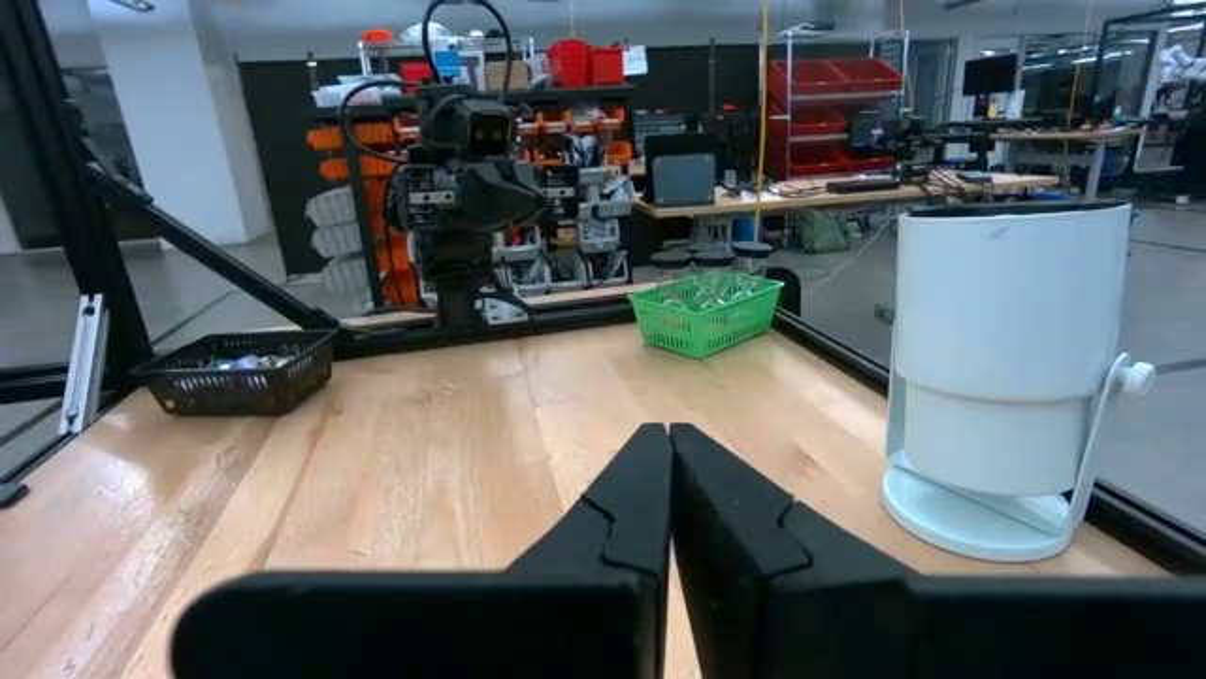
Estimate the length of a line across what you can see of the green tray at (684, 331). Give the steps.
Real size ~ 15.5 cm
Edge pixels: (638, 321), (772, 317)
Size in the image = sqrt((772 - 638)**2 + (321 - 317)**2) = 134 px
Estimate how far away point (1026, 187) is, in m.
2.59
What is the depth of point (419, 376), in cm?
65.7
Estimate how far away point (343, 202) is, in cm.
251.7
